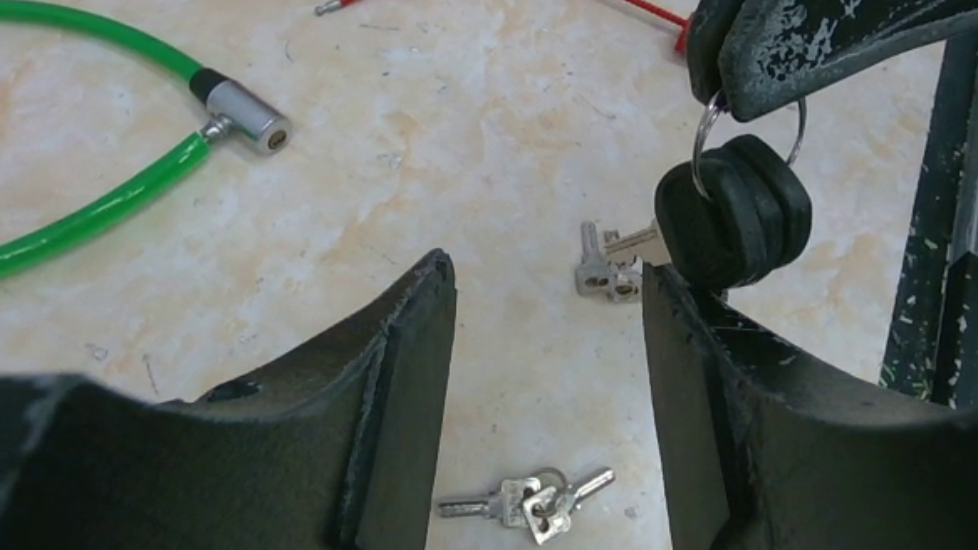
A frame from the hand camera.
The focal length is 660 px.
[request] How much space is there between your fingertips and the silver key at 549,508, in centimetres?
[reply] 15.2 centimetres.
